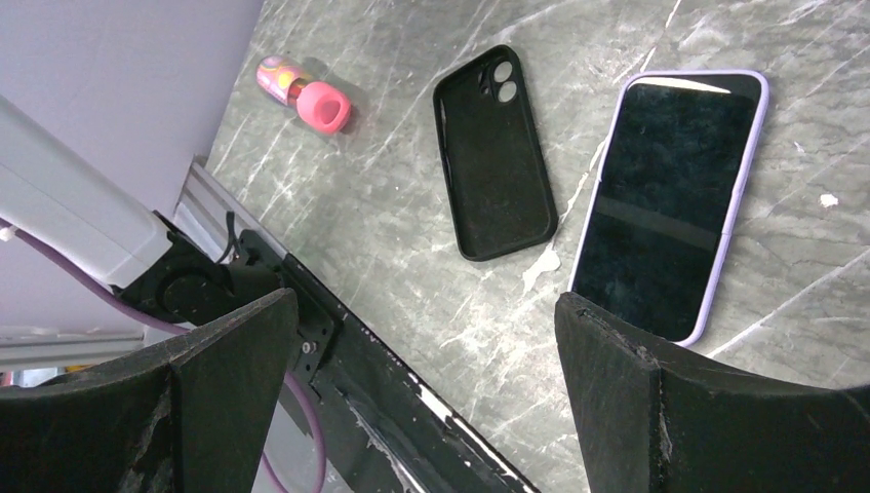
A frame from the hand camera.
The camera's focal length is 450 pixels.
**Question:** In photo terms, if a rope tied to the lilac case at (753,74) is pulled leftwards, does the lilac case at (753,74) move away from the centre or toward the centre?
**Answer:** toward the centre

**Question:** Suppose the lilac case at (753,74) gets bumped rightward in the photo. Does that move it toward the centre?
**Answer:** no

